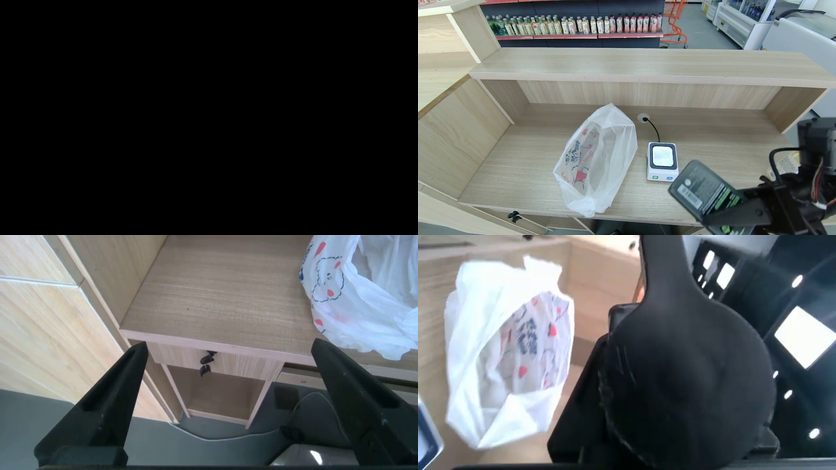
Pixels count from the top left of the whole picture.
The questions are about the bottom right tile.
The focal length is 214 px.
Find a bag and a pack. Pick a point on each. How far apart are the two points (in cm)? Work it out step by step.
Bag: at (509, 372), depth ≈ 50.8 cm
Pack: at (530, 346), depth ≈ 50.7 cm
Difference across the image ≈ 8.2 cm
Depth difference = 50.8 - 50.7 = 0.1 cm
Total distance = √(difference across the image² + depth difference²) = √(8.2² + 0.1²) = 8.2 cm
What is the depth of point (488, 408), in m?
0.449
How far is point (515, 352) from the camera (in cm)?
50.2
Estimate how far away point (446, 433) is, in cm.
38.9
